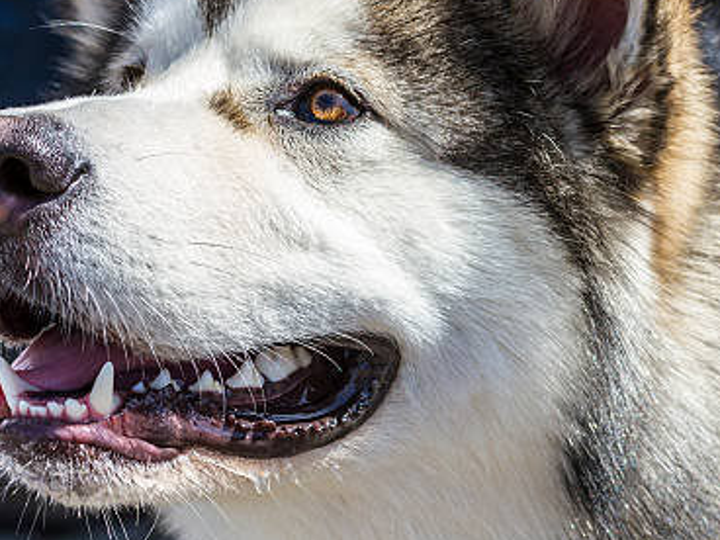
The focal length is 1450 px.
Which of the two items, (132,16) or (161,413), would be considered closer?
(161,413)

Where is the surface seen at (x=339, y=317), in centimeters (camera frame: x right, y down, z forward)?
(-2, 6, 174)

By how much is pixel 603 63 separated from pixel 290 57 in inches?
15.7

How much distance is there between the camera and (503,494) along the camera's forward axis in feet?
5.99

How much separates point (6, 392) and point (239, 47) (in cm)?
53

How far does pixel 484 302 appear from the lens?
1773 millimetres

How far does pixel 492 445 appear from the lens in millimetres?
1802

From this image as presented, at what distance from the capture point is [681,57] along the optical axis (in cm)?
180

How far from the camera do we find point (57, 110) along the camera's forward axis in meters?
1.72

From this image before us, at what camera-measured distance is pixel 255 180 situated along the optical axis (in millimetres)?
1757

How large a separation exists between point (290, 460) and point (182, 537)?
429 mm

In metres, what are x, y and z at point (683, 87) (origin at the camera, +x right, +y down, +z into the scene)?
(0.41, -0.23, 1.83)

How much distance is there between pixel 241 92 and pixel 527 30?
382 millimetres

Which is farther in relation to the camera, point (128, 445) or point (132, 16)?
point (132, 16)

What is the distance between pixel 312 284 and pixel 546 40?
46 cm

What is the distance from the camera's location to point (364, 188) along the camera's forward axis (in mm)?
1777

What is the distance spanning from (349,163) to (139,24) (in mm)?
519

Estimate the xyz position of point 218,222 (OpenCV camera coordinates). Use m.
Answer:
(-0.17, -0.06, 1.71)

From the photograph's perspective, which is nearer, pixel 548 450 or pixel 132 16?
pixel 548 450

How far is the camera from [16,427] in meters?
1.78

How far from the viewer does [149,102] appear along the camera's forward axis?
1.83m
